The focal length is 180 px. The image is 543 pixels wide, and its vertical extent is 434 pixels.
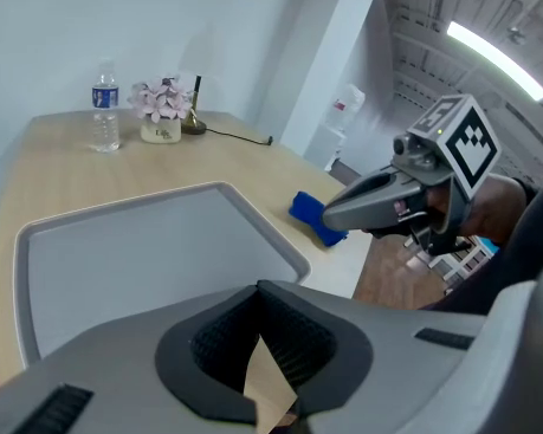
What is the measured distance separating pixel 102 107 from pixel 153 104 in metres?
0.121

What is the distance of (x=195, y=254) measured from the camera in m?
0.250

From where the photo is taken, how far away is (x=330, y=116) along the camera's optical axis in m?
1.584

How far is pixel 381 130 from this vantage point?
3629 millimetres

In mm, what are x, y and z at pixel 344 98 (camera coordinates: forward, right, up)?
(1445, 733, 1120)

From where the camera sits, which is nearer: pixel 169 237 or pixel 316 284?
pixel 169 237

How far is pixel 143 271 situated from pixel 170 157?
1.105ft

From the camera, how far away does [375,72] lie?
91.92 inches

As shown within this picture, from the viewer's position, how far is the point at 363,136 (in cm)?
366.1

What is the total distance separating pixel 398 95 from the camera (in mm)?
3402

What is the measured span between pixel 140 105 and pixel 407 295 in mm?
2402

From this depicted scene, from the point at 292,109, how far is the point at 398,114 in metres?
4.390

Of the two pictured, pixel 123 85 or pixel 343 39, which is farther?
pixel 343 39

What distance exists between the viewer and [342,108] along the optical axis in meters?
1.495

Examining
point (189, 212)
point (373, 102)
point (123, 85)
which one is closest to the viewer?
point (189, 212)

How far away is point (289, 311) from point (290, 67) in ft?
4.424

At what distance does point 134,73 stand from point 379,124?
4.764m

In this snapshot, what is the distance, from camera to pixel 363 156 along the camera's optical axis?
158.06 inches

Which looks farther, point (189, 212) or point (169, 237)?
point (189, 212)

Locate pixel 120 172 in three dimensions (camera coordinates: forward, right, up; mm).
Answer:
(306, -332, 91)

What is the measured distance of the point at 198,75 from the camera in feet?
1.453

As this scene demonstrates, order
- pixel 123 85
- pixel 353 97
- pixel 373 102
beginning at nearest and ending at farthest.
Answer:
1. pixel 123 85
2. pixel 353 97
3. pixel 373 102

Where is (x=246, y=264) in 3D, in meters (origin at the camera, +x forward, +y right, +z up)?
(0.276, -0.038, -0.075)
